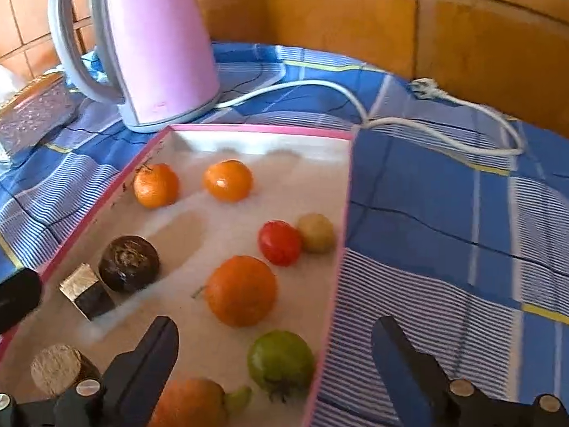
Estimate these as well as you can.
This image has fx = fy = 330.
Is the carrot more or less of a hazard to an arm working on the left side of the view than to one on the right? more
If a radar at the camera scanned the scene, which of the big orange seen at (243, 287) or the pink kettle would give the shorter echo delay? the big orange
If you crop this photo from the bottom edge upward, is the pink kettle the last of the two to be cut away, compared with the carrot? yes
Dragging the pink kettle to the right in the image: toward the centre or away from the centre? toward the centre
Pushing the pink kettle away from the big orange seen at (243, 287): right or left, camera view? left
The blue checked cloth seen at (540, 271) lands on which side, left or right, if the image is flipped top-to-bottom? right
